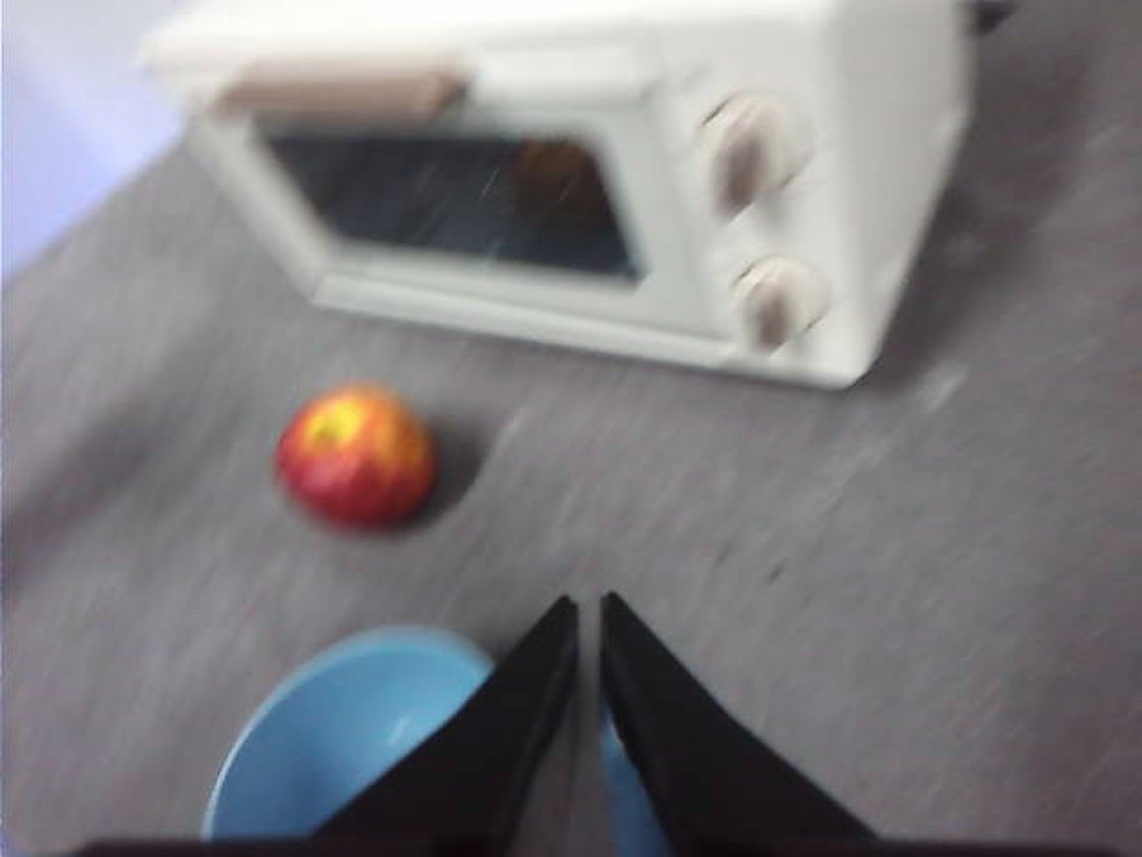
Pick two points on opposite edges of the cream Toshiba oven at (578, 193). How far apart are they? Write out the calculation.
Physical size ≈ 39.4 cm
Edges: (231, 193), (937, 193)
Apparent size = 937 - 231 = 706 px
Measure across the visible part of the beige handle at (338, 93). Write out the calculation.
Physical size ≈ 2.0 cm
Edges: (338, 119), (339, 69)
Apparent size = √((339 - 338)² + (119 - 69)²) = 50 px
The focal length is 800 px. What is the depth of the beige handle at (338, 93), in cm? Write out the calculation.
Distance from the camera = focal length · physical size / apparent size = 800 · 2.0 / 50 = 32.0 cm
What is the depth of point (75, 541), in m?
0.487
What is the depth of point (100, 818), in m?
0.364
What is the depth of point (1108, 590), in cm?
30.5
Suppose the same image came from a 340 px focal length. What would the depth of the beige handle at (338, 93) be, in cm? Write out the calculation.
Distance from the camera = focal length · physical size / apparent size = 340 · 2.0 / 50 = 13.6 cm
